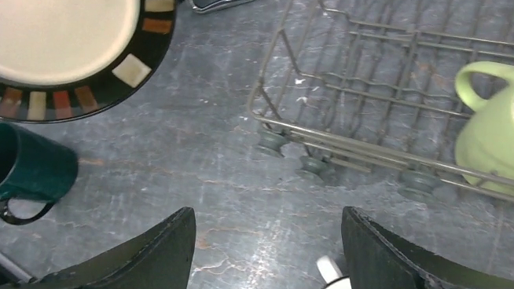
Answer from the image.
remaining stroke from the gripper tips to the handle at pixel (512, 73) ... 11.8cm
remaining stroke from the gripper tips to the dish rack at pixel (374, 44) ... 26.8cm
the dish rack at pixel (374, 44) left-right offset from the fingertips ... right by 11.5cm
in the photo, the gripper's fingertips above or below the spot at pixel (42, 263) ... above
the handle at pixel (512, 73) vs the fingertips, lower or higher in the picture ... higher
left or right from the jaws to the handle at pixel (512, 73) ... right
